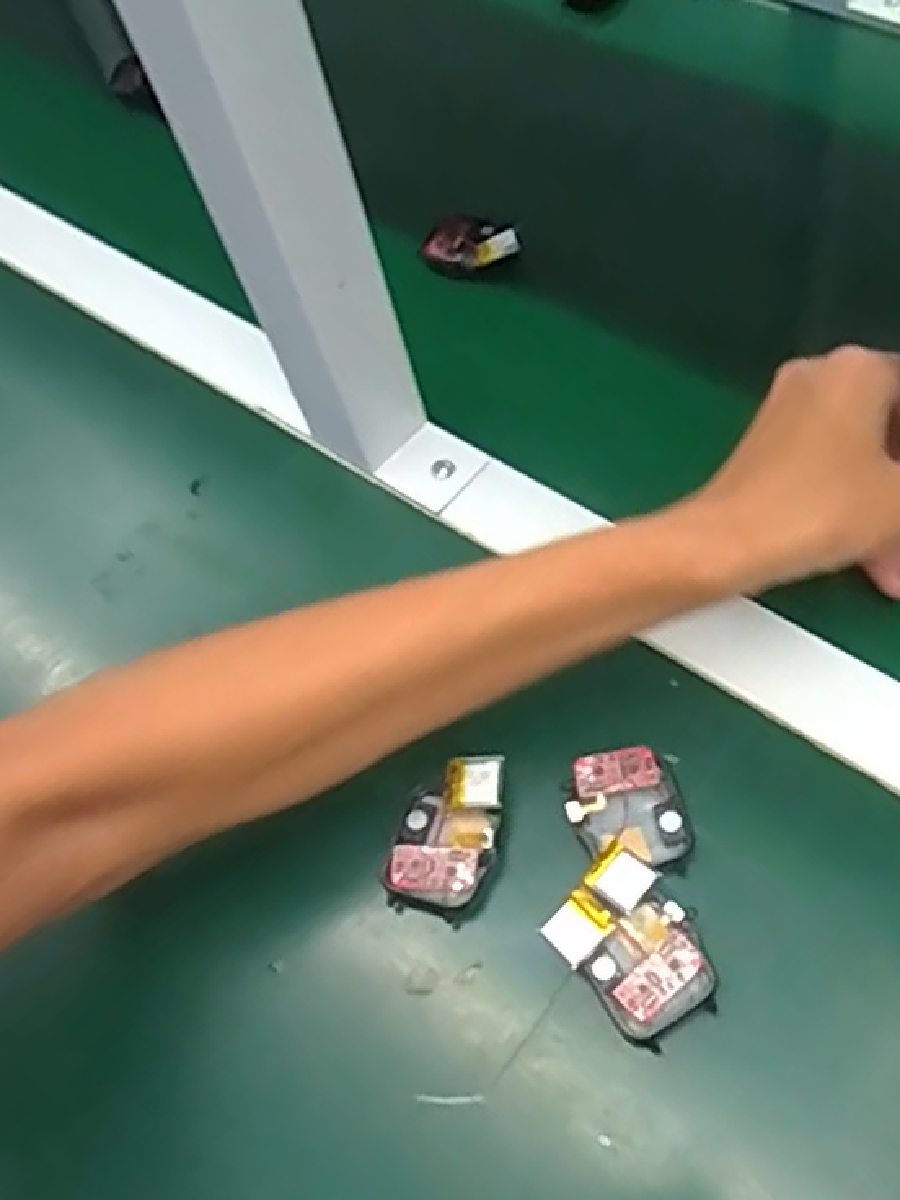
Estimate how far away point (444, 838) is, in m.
0.367
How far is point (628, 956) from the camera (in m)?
0.345
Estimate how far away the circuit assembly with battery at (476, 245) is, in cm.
55.5
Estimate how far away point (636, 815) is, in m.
0.364
